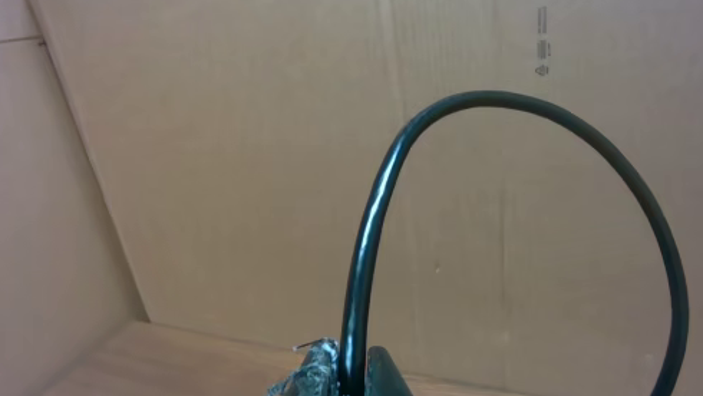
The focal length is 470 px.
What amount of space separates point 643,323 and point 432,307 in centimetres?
29.5

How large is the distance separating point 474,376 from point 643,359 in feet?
0.838

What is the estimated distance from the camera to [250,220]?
83.7 centimetres

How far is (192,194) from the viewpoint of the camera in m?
0.873

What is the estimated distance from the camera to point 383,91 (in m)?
0.625

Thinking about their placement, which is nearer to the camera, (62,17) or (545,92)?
(545,92)

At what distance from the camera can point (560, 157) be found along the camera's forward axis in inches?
22.21

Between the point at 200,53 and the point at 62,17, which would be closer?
the point at 200,53

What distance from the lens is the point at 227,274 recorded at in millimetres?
927

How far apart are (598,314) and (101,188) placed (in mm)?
956

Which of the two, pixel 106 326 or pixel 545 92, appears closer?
pixel 545 92

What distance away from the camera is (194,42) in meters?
0.724

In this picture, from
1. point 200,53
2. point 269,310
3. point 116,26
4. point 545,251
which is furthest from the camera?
point 269,310

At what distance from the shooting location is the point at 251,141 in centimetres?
76.0

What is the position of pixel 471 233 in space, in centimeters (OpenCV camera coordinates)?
(17.2, 5.0, 66.3)

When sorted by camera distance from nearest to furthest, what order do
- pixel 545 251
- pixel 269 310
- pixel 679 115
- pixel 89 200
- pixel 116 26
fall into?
1. pixel 679 115
2. pixel 545 251
3. pixel 116 26
4. pixel 269 310
5. pixel 89 200

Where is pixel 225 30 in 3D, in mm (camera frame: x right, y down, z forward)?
(-185, -248, 690)

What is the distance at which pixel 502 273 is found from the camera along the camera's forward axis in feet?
2.195

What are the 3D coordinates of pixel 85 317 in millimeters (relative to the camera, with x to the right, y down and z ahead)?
(-603, 272, 1059)

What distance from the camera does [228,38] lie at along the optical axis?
695 mm

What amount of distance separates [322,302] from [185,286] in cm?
33.7

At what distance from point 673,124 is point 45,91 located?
43.35 inches

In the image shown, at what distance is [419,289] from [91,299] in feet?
2.560
